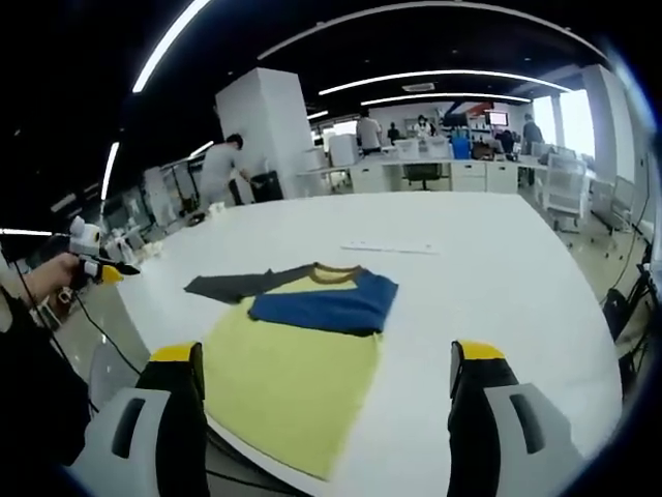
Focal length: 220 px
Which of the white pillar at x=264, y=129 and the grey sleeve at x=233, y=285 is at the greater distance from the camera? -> The white pillar
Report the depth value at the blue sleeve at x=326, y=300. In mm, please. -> 450 millimeters
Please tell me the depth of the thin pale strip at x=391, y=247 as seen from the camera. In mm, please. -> 600 millimeters
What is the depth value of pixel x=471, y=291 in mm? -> 371 millimeters
